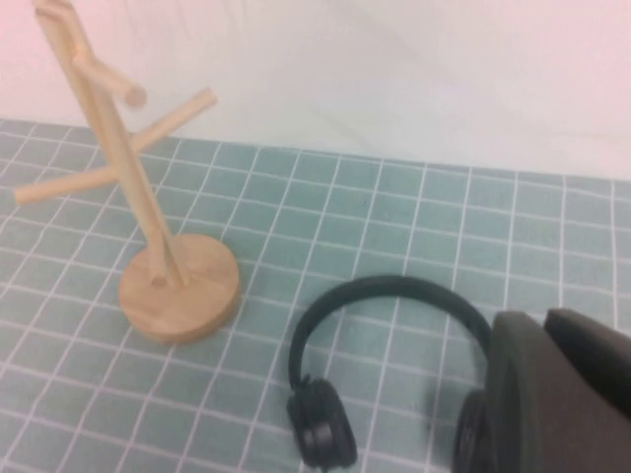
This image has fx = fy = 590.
<question>Depth to the point at (560, 351), please.</question>
<answer>9.5 centimeters</answer>
<question>Quick one: how much further out is the point at (375, 289) than the point at (518, 417)?</question>
<answer>42.9 centimeters</answer>
<question>I want to know how far the point at (627, 395) is from the camera.</question>
<answer>8.1 centimeters</answer>
